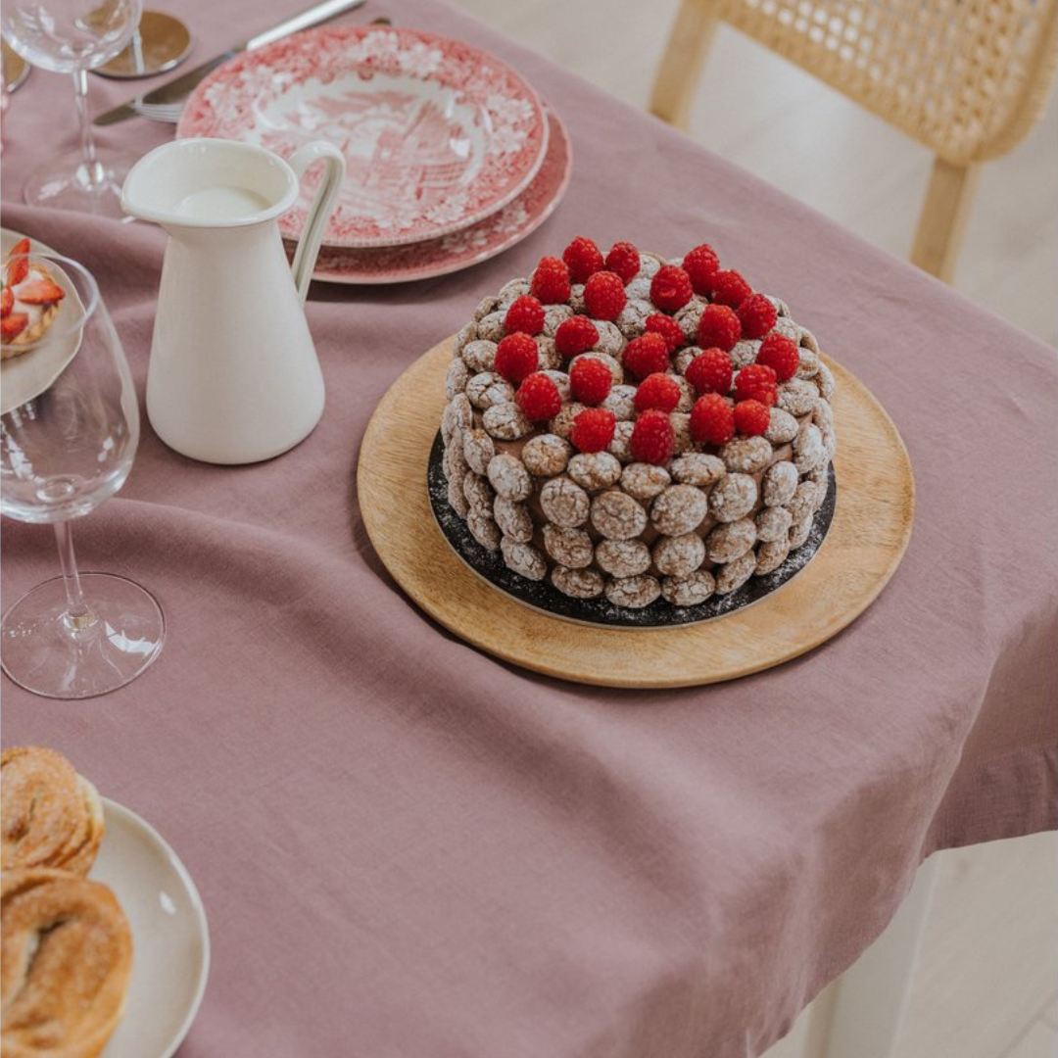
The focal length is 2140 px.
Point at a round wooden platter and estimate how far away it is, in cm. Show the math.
Position in the image: (637, 651)
Edge pixels: (370, 538), (895, 567)
Span in pixels = sqrt((895 - 370)^2 + (567 - 538)^2) = 526 px
True span ≈ 30.1 cm
Distance from the camera = focal length * true span / span in pixels = 2140 * 30.1 / 526 = 122.5 cm
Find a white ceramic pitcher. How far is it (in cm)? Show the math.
Position in the image: (233, 298)
Edge pixels: (226, 142), (236, 462)
Span in pixels = sqrt((236 - 226)^2 + (462 - 142)^2) = 320 px
True span ≈ 18.7 cm
Distance from the camera = focal length * true span / span in pixels = 2140 * 18.7 / 320 = 125.1 cm
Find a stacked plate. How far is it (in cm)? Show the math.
Position in the image: (396, 146)
Edge pixels: (206, 79), (557, 200)
Span in pixels = sqrt((557 - 206)^2 + (200 - 79)^2) = 371 px
True span ≈ 26.3 cm
Distance from the camera = focal length * true span / span in pixels = 2140 * 26.3 / 371 = 151.7 cm
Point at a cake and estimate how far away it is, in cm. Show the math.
Position in the image: (638, 427)
Edge pixels: (448, 393), (829, 459)
Span in pixels = sqrt((829 - 448)^2 + (459 - 393)^2) = 387 px
True span ≈ 21.6 cm
Distance from the camera = focal length * true span / span in pixels = 2140 * 21.6 / 387 = 119.4 cm
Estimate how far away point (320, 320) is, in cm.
138.5
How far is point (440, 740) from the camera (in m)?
1.16
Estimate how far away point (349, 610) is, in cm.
120.6
